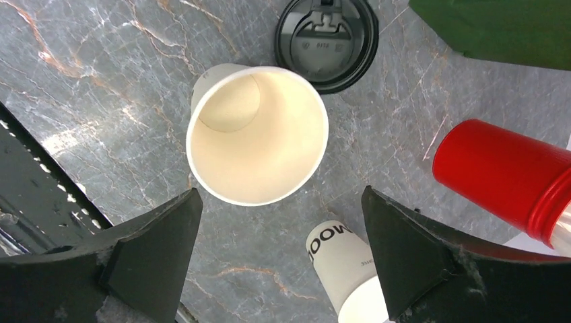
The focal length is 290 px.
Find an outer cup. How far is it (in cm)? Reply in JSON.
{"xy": [502, 168], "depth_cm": 33.4}
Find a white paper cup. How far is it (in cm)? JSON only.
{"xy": [258, 132], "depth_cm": 25.6}
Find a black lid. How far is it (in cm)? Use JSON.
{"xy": [326, 42], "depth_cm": 27.7}
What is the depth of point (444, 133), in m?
0.398
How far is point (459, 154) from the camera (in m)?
0.380
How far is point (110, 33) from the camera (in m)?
0.213
